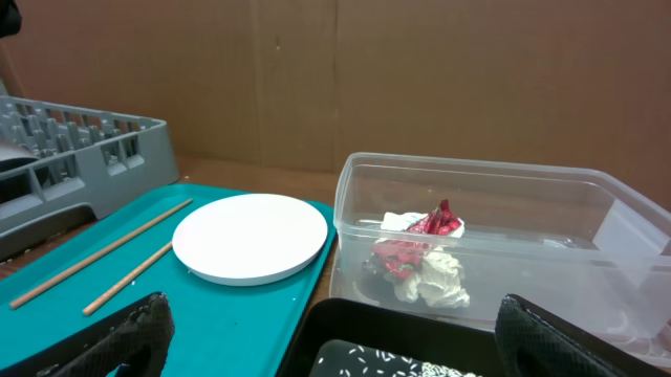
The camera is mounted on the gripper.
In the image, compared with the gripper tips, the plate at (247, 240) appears higher.
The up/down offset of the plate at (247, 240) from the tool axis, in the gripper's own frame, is 0.168 m down.
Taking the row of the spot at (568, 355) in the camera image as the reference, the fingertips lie above it.
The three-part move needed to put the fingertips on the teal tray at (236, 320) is 0.091 m left, 0.176 m down and 0.165 m forward.
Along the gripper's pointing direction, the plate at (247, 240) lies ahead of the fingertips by 0.289 m.
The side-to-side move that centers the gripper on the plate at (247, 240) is 0.109 m left.
